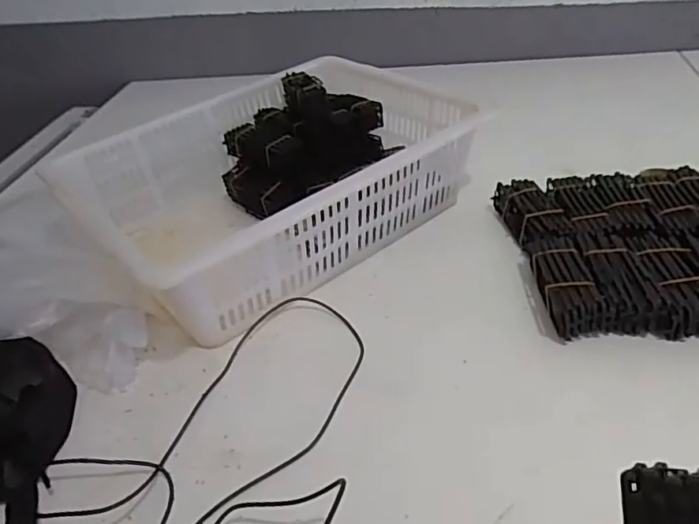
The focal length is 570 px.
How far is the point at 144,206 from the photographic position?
0.844 metres

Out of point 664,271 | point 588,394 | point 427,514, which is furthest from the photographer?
point 664,271

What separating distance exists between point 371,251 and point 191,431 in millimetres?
309

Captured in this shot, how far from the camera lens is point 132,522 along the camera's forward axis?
476 mm

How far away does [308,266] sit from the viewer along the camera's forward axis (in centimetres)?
65.8

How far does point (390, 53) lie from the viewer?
1267 mm

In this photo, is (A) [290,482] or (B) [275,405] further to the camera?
(B) [275,405]

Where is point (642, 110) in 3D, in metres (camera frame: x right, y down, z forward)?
(0.511, -0.265, 1.000)

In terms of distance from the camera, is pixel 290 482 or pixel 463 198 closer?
pixel 290 482

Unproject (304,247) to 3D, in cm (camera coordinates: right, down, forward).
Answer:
(-4.9, -1.6, 63.3)

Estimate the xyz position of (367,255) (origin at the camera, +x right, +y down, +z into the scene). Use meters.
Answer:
(0.022, -0.008, 0.724)

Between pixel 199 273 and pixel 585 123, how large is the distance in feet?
2.428

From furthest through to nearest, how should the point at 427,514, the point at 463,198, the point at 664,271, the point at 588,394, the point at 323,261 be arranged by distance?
the point at 463,198 → the point at 323,261 → the point at 664,271 → the point at 588,394 → the point at 427,514

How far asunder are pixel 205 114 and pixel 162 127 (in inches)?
2.68

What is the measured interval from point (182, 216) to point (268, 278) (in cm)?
31.2

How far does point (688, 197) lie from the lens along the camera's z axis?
0.685 metres

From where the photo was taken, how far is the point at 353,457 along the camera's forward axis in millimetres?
502

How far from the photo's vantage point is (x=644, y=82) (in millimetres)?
1087

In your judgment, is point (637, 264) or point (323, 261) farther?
point (323, 261)

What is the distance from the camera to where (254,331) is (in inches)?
25.26

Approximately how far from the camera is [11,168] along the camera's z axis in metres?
1.207

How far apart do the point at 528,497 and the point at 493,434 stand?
64 millimetres

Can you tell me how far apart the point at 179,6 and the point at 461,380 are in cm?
117.7
